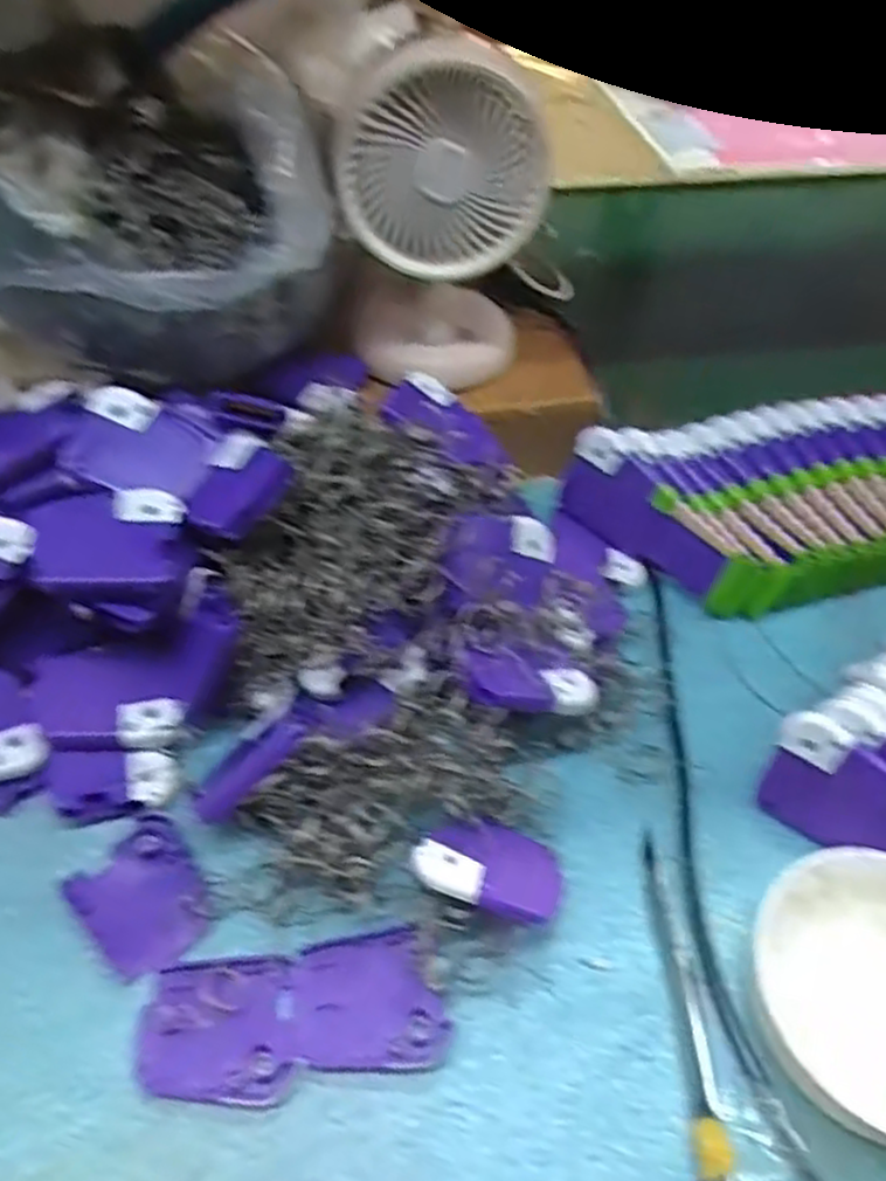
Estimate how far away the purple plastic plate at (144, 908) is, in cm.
37.0
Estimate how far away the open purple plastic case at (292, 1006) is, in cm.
34.3
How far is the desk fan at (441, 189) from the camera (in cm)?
47.6
